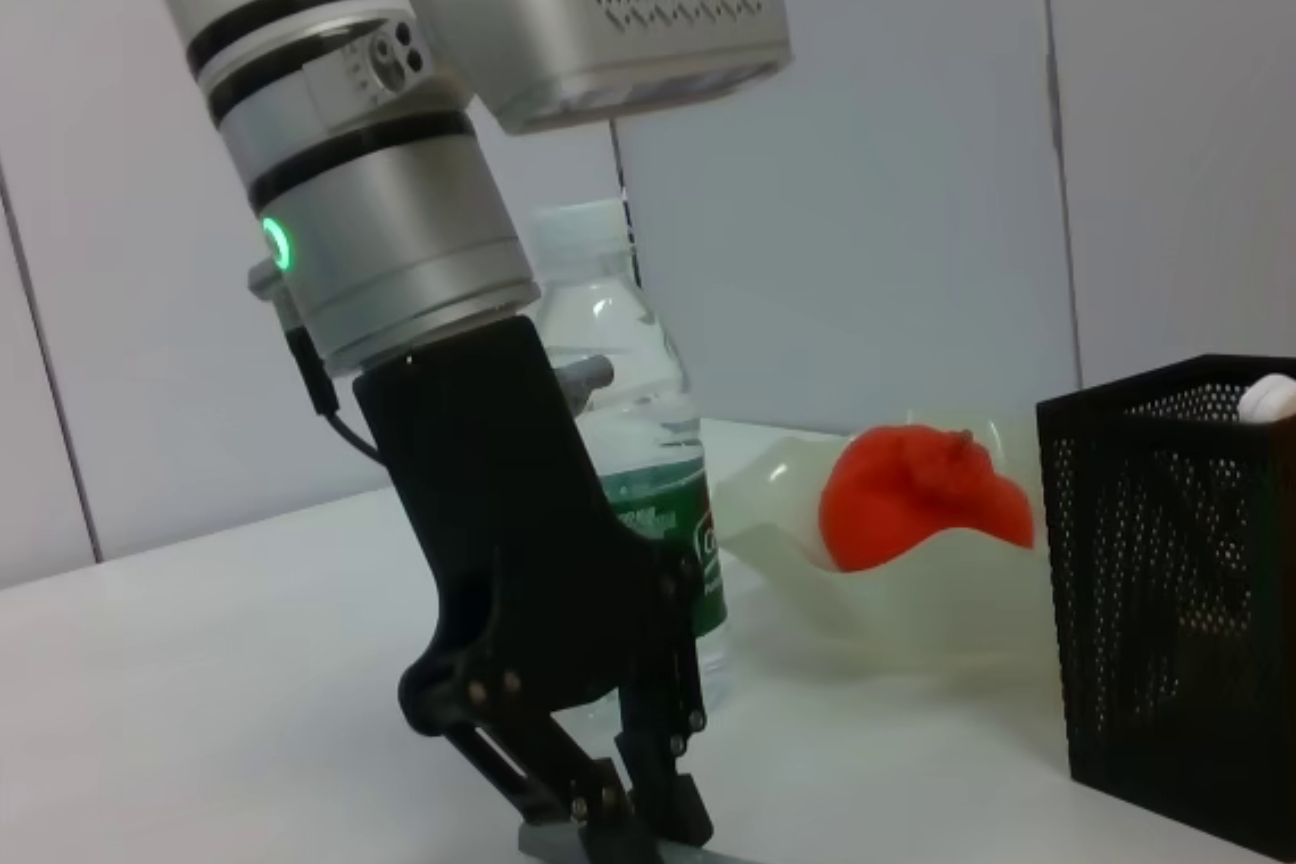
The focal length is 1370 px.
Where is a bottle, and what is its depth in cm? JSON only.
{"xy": [637, 421], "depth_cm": 45.2}
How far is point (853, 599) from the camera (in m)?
0.46
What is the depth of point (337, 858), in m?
0.41
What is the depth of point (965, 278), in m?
0.77
